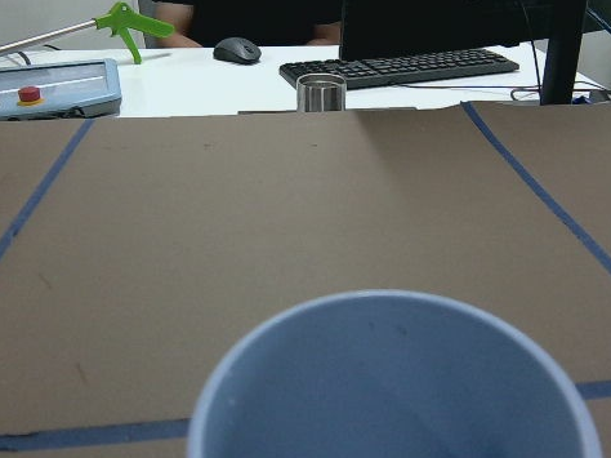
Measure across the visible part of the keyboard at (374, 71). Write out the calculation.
Actual span ≈ 45.1 cm
Endpoints: (284, 78), (512, 61)
Apparent span = √((512 - 284)² + (78 - 61)²) = 229 px
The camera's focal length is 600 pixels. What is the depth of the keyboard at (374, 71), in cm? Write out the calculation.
Depth = focal length · actual span / apparent span = 600 · 45.1 / 229 = 118.2 cm
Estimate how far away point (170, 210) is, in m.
0.45
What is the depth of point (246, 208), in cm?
45.3
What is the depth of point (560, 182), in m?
0.50
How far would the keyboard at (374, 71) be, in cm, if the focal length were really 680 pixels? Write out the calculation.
Depth = focal length · actual span / apparent span = 680 · 45.1 / 229 = 133.9 cm
